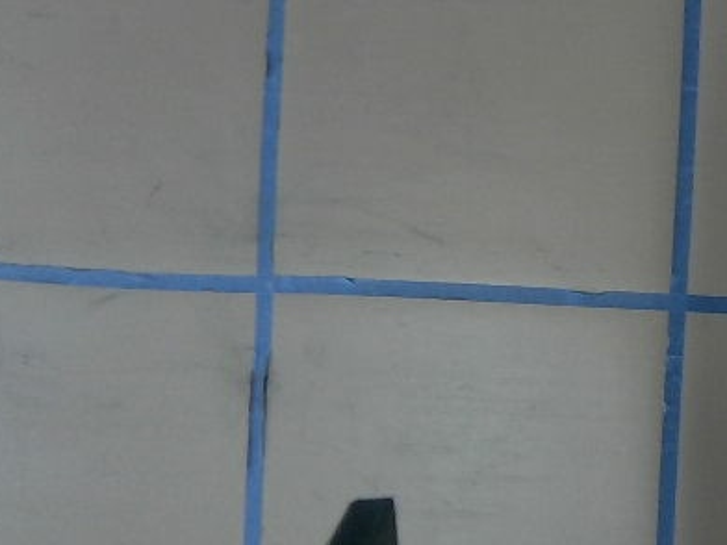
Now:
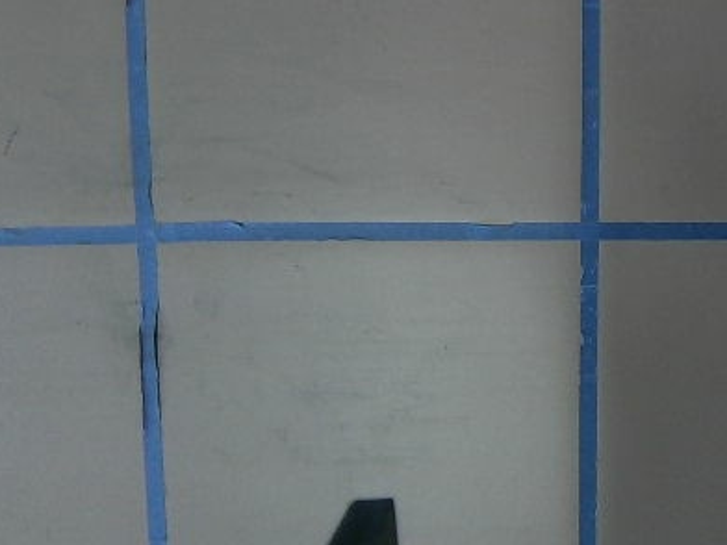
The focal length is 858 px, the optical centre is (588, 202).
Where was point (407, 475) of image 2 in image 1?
[488, 531]
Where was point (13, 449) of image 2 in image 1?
[128, 480]
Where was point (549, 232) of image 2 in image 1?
[639, 302]
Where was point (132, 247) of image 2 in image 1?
[251, 296]
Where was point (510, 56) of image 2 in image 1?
[611, 133]
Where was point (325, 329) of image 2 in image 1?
[422, 383]
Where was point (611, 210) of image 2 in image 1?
[699, 283]
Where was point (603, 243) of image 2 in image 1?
[691, 315]
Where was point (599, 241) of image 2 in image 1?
[687, 313]
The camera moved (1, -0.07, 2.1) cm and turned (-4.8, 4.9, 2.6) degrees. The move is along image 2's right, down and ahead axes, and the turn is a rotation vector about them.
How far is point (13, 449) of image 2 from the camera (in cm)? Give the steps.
Match in image 1: (128, 480)
Lens distortion: small
With the camera's turn undone = (128, 480) rotated by (4.8, -4.9, -2.6) degrees = (54, 437)
Parallax in x = 54 − 13 = 41 px
Pixels from centre = 54 − 588 = -534 px
Depth = (focal length × move right − pixels from centre × move ahead) / parallax = (858 × 1 − (-534) × 2.1) / 41 = (858 − (-1121.4)) / 41 = 1979.4 / 41 = 48.3 cm
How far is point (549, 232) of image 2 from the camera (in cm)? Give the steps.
Match in image 1: (639, 302)
Lens distortion: small
With the camera's turn undone = (639, 302) rotated by (4.8, -4.9, -2.6) degrees = (568, 229)
Parallax in x = 568 − 549 = 19 px
Pixels from centre = 568 − 588 = -20 px
Depth = (focal length × move right − pixels from centre × move ahead) / parallax = (858 × 1 − (-20) × 2.1) / 19 = (858 − (-42)) / 19 = 900 / 19 = 47.4 cm
